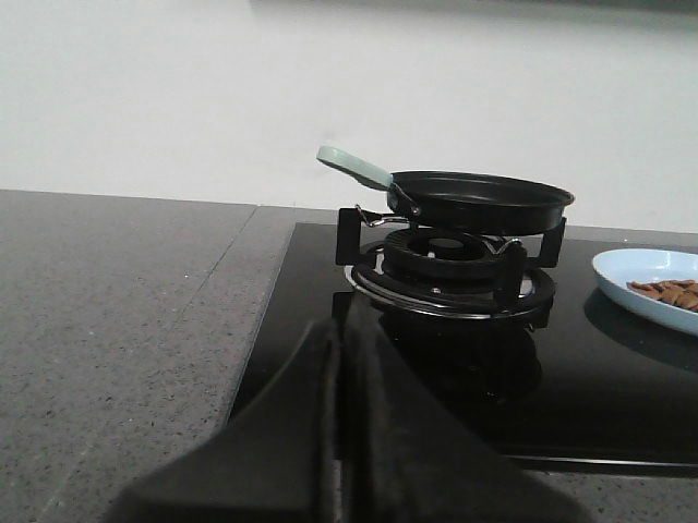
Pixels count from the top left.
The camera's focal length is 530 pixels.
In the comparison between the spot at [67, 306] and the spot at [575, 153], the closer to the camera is the spot at [67, 306].
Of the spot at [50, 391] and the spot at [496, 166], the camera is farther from the spot at [496, 166].
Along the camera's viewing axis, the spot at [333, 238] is 60.5 centimetres out.
